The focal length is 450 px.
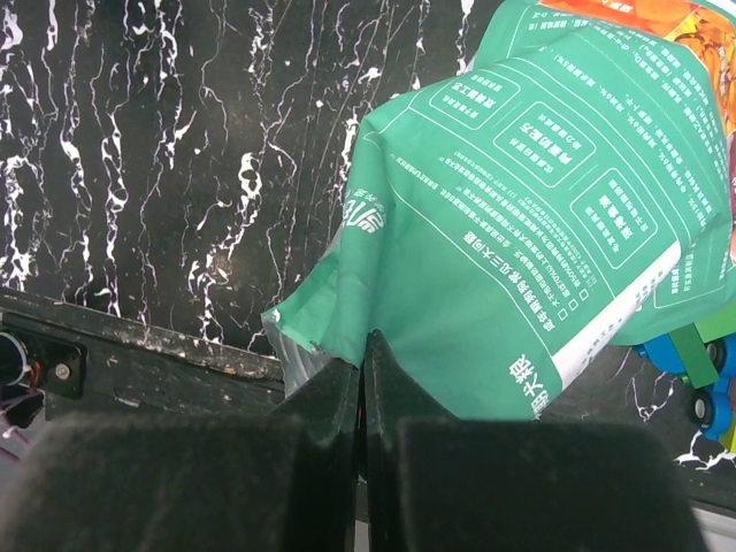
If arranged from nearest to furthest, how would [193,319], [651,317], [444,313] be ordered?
[444,313]
[651,317]
[193,319]

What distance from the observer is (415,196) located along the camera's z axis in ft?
0.57

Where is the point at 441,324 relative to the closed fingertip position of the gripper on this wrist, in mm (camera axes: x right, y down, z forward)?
(28, -4, 15)

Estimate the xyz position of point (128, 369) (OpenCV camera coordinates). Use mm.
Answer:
(-280, 104, 522)

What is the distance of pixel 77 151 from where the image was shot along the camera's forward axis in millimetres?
487

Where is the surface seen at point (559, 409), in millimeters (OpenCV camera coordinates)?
(175, 118, 410)

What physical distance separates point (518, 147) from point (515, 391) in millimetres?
95

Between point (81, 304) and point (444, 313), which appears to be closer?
point (444, 313)

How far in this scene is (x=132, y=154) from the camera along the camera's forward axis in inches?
18.56

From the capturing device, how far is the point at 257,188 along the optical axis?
1.458ft

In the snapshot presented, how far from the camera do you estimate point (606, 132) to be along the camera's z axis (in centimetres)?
18.4

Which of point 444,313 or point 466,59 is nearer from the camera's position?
point 444,313

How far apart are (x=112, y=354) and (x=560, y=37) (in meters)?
0.54

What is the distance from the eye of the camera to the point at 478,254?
0.565ft

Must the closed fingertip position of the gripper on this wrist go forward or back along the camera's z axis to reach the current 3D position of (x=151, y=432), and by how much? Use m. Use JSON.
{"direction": "back", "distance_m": 0.117}

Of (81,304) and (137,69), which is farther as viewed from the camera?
(81,304)

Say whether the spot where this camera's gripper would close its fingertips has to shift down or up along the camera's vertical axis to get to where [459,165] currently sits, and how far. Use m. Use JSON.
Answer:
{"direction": "up", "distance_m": 0.065}

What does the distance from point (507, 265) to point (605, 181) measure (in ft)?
0.18

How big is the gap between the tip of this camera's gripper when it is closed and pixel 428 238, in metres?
0.05

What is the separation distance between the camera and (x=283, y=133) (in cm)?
42.9

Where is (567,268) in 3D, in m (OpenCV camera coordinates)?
(0.078, -0.005, 0.175)

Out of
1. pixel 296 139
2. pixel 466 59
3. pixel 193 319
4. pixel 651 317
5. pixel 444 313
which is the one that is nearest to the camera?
pixel 444 313

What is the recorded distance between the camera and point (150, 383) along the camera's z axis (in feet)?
1.70

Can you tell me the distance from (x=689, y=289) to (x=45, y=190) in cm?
60.5

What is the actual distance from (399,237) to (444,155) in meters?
0.04

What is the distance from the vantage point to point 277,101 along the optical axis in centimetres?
42.5

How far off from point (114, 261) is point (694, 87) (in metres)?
0.53
